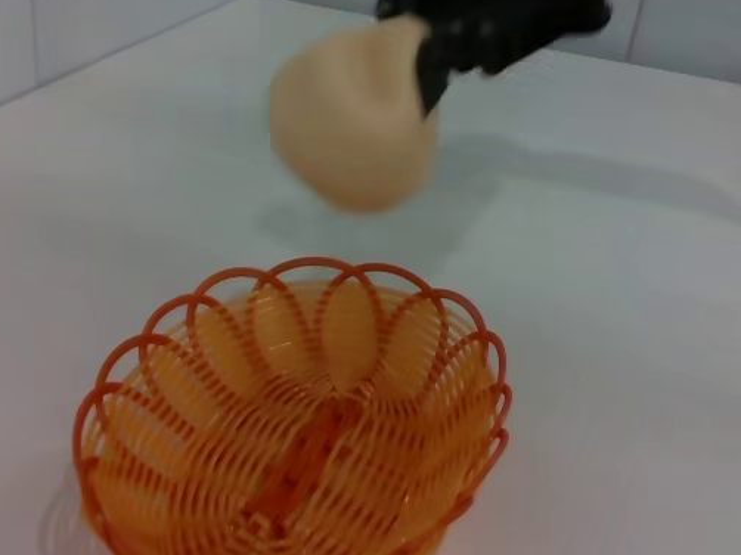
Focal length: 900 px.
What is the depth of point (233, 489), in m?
0.331
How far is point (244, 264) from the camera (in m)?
0.471
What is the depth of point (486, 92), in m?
0.767
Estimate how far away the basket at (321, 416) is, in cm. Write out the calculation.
Real span ≈ 17.5 cm
Opposite edges: (80, 408), (508, 408)
Span in the image = 508 - 80 = 428 px
Distance = focal length × real span / span in the image = 900 × 17.5 / 428 = 36.8 cm
